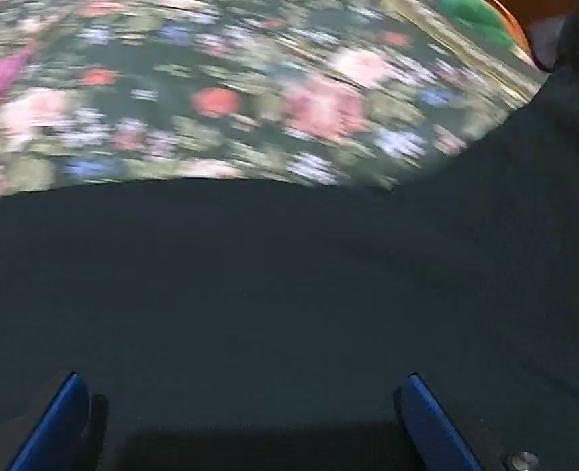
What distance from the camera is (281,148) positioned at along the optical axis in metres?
0.263

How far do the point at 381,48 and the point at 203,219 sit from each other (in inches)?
10.24

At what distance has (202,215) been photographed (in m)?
0.175

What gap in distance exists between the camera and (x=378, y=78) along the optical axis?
1.052ft

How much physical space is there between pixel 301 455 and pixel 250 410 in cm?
2.1

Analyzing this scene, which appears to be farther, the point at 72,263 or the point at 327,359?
the point at 72,263

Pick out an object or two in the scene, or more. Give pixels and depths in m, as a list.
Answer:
- black pants (311, 300): 0.148 m

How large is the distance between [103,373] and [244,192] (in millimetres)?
100

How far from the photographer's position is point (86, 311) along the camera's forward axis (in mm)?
142

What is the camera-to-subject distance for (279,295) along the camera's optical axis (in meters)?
0.150

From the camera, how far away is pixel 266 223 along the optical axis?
17.3cm

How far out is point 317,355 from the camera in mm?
134

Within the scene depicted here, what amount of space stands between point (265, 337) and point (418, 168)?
17.8 cm

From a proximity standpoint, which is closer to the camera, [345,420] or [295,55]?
[345,420]

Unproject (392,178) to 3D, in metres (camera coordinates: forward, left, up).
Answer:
(0.260, -0.067, 0.037)

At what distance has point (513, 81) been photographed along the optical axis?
0.990ft

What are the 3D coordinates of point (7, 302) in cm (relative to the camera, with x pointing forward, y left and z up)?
(14.3, 11.8, -2.7)
